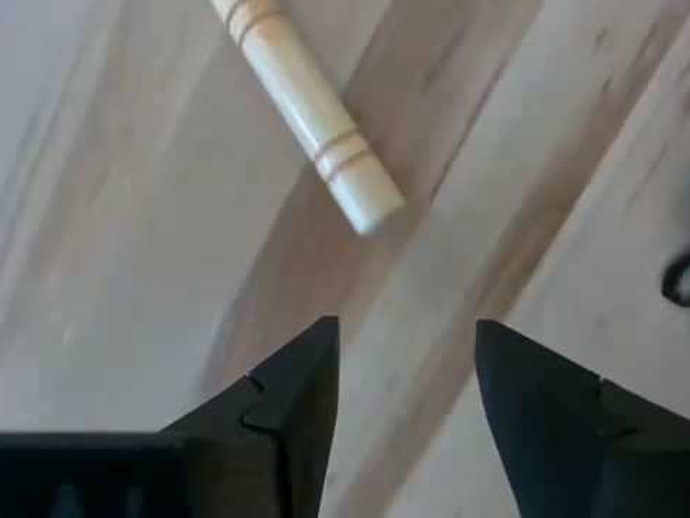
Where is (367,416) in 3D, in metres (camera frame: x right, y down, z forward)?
(0.008, 0.058, 0.171)

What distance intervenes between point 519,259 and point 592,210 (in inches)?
1.20

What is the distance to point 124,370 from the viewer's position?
17.4 cm

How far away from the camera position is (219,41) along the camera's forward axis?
15.8 centimetres

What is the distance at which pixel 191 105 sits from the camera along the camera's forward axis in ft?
0.529

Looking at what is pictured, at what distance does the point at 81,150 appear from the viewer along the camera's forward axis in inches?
6.48

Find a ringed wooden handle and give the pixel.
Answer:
(306,117)

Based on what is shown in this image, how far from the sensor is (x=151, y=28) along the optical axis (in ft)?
0.521

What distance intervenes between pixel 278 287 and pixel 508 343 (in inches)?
3.78

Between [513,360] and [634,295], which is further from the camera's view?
[634,295]

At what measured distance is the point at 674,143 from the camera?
0.155m

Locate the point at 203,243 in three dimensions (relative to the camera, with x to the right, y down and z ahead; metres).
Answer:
(-0.050, -0.005, 0.167)

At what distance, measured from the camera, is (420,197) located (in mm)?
161

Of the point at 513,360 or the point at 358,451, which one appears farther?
the point at 358,451

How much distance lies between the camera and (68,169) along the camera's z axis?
166 millimetres

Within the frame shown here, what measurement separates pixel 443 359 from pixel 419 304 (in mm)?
22

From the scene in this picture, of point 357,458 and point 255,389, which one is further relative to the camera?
point 357,458

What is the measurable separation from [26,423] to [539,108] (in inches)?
8.62
